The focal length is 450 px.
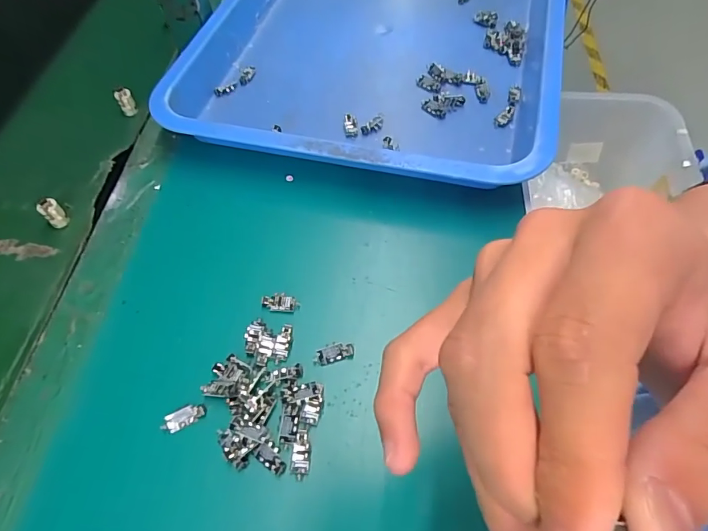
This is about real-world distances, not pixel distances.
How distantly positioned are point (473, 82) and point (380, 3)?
0.178 metres

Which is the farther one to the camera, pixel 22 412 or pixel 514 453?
pixel 22 412

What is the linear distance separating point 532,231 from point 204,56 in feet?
1.372

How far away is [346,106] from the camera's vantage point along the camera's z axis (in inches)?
16.45

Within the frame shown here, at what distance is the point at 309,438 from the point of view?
27.3 cm

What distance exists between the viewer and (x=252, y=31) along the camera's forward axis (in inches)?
19.80

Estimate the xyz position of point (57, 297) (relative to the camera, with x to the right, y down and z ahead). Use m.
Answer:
(-0.221, 0.024, 0.338)

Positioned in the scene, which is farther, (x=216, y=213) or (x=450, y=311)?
(x=216, y=213)

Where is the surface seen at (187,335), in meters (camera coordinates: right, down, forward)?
(-0.115, 0.048, 0.314)

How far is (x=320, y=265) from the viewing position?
34.3 centimetres

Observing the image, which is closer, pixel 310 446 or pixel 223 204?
pixel 310 446

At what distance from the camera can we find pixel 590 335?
0.301 ft

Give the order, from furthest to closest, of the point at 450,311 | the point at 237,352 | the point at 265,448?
the point at 237,352, the point at 265,448, the point at 450,311

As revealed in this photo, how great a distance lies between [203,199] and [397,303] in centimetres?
18.6

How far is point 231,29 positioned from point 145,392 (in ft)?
1.216

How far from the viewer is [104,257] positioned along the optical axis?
0.355 metres

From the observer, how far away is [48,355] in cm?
31.3

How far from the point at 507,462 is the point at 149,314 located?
0.948 feet

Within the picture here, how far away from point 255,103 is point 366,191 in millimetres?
153

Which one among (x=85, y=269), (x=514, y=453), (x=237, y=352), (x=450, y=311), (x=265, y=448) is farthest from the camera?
(x=85, y=269)

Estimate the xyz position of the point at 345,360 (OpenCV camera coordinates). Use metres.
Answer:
(-0.006, 0.063, 0.299)

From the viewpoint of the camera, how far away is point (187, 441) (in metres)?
0.276

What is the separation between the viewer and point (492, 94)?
0.426 metres
